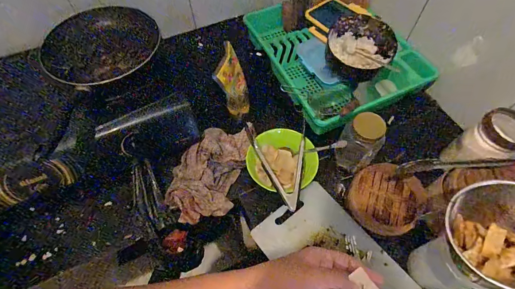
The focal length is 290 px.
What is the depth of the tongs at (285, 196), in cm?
60.4
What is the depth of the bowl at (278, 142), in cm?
65.3
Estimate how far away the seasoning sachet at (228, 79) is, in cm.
67.5
